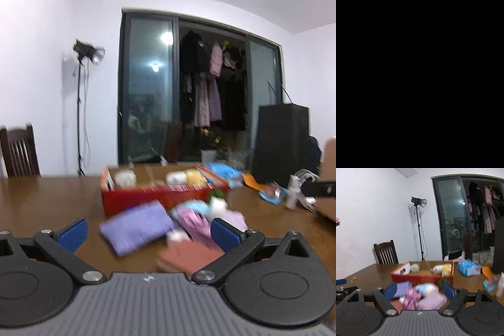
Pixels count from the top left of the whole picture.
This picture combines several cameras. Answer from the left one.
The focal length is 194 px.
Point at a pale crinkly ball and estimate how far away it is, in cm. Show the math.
Pixel: (125, 178)
Endpoints: (114, 180), (136, 177)
Size in pixels = sqrt((136 - 114)^2 + (180 - 177)^2) = 22 px
True size ≈ 6.8 cm
Distance = focal length * true size / size in pixels = 194 * 6.8 / 22 = 60.0 cm
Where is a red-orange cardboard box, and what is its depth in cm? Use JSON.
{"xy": [164, 198], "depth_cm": 43.8}
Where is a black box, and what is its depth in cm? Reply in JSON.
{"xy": [280, 139], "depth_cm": 57.1}
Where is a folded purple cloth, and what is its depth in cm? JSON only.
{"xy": [138, 230], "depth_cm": 33.4}
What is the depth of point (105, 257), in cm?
29.9
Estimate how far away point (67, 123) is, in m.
1.801
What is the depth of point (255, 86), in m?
2.060
